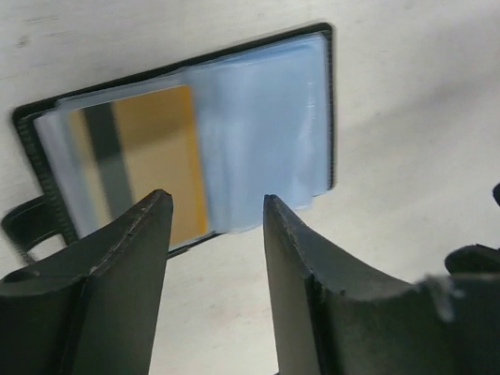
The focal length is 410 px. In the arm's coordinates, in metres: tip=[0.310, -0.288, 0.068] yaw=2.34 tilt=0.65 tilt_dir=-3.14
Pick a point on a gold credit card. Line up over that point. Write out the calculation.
Gold credit card: pixel (133, 131)
Where the gripper would land: (169, 150)
Error right in the picture ≈ -0.016 m
Error up in the picture ≈ 0.012 m
Picture right, in the arm's axes = (cos(yaw), sin(yaw)) = (cos(2.34), sin(2.34)) = (-0.696, 0.718)
Picture up, in the arm's axes = (-sin(yaw), cos(yaw)) = (-0.718, -0.696)
Move = error right × picture right + error up × picture up = -0.016 × (-0.696, 0.718) + 0.012 × (-0.718, -0.696) = (0.003, -0.020) m
Target = tip + move = (0.310, -0.288) + (0.003, -0.020) = (0.313, -0.308) m
Length of the move = √(0.003² + (-0.020)²) = 0.02022 m
Lined up before the move (within 0.02 m)? 0.02022 ≥ 0.02, so no
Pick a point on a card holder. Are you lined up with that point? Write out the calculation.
Card holder: pixel (249, 112)
Where the gripper would land: (169, 150)
Error right in the picture ≈ 0.044 m
Error up in the picture ≈ 0.011 m
Picture right, in the arm's axes = (cos(yaw), sin(yaw)) = (cos(2.34), sin(2.34)) = (-0.696, 0.718)
Picture up, in the arm's axes = (-sin(yaw), cos(yaw)) = (-0.718, -0.696)
Move = error right × picture right + error up × picture up = 0.044 × (-0.696, 0.718) + 0.011 × (-0.718, -0.696) = (-0.039, 0.024) m
Target = tip + move = (0.310, -0.288) + (-0.039, 0.024) = (0.271, -0.264) m
Length of the move = √((-0.039)² + 0.024²) = 0.046 m
Lined up (within 0.02 m)? 0.046 ≥ 0.02, so no
